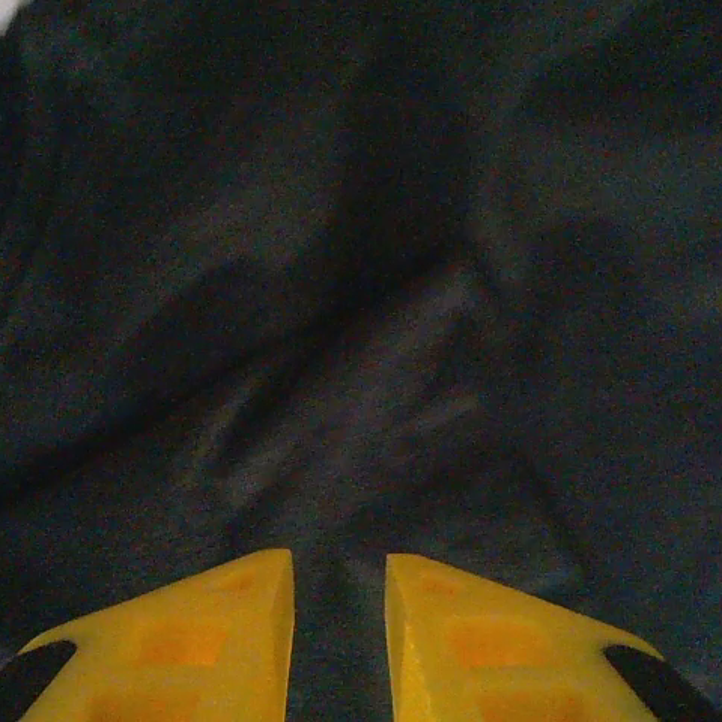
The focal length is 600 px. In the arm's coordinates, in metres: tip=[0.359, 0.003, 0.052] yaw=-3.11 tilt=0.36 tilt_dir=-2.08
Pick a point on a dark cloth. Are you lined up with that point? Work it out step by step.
Dark cloth: at (349, 285)
Going straight down, the gripper lands at: (303, 486)
Gap right in the picture ≈ 0.010 m
Gap up in the picture ≈ 0.046 m
Picture right, in the arm's axes = (cos(yaw), sin(yaw)) = (cos(-3.11), sin(-3.11)) = (-1.000, -0.032)
Picture up, in the arm's axes = (-sin(yaw), cos(yaw)) = (0.032, -1.000)
Move = gap right × picture right + gap up × picture up = 0.010 × (-1.000, -0.032) + 0.046 × (0.032, -1.000) = (-0.009, -0.046) m
New position = tip + move = (0.359, 0.003) + (-0.009, -0.046) = (0.350, -0.043) m
Distance to move = √((-0.009)² + (-0.046)²) = 0.047 m
Lined up (within 0.02 m)? 0.047 ≥ 0.02, so no
